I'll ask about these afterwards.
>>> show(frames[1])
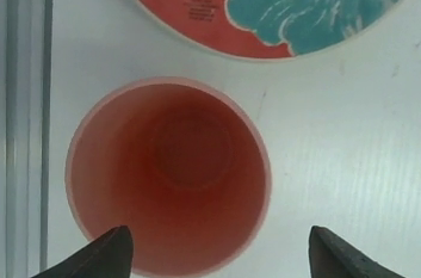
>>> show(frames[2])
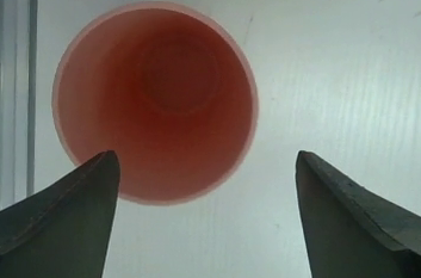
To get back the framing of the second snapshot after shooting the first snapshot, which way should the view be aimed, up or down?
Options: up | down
down
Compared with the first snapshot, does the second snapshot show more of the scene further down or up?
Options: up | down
down
